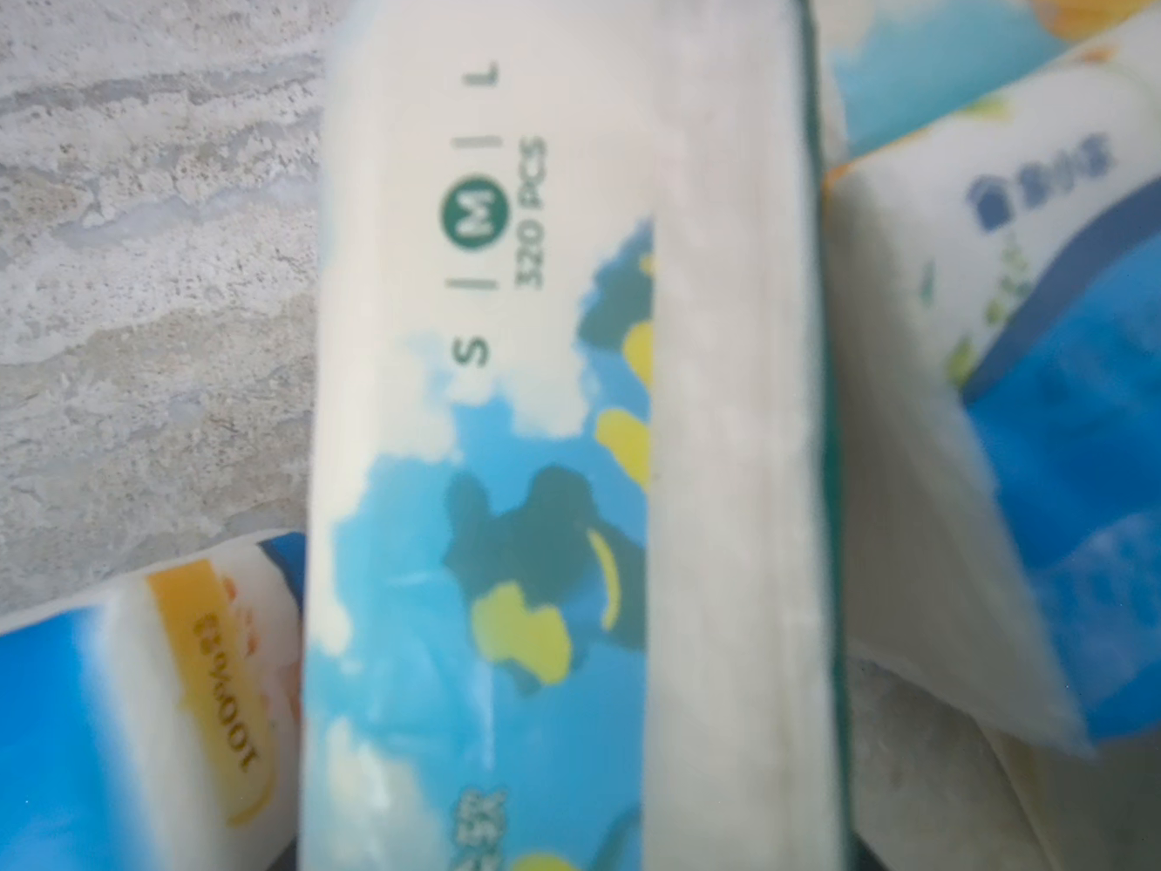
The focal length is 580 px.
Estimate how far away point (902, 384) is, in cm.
6.4
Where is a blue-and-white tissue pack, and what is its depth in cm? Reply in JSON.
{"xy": [46, 780], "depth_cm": 7.2}
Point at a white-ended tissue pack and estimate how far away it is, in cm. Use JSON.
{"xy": [1144, 272], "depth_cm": 6.1}
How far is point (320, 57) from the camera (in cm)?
14.6
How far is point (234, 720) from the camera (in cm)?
8.5
